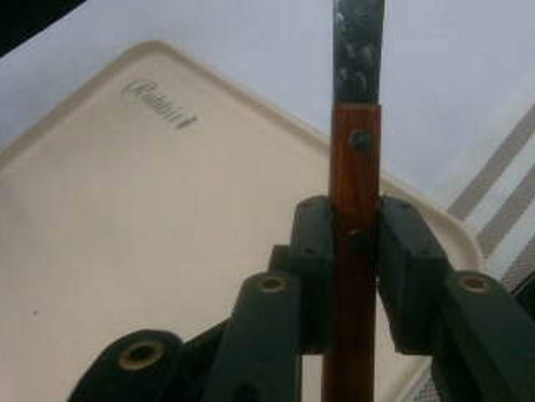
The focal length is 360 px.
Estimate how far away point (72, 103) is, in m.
0.339
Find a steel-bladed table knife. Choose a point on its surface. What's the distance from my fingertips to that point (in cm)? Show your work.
Where the fingertips would meet: pixel (349, 222), depth ≈ 11.2 cm
Steel-bladed table knife: pixel (355, 168), depth ≈ 8.1 cm
Ahead = object depth - fingertip depth = 8.1 - 11.2 = -3.1 cm
Right of the fingertips ≈ -0.1 cm
Down from the fingertips ≈ -1.4 cm
Total distance = √(ahead² + right² + down²) = √((-3.1)² + (-0.1)² + (-1.4)²) = 3.4 cm
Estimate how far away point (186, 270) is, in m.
0.233
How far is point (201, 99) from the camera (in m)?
0.309
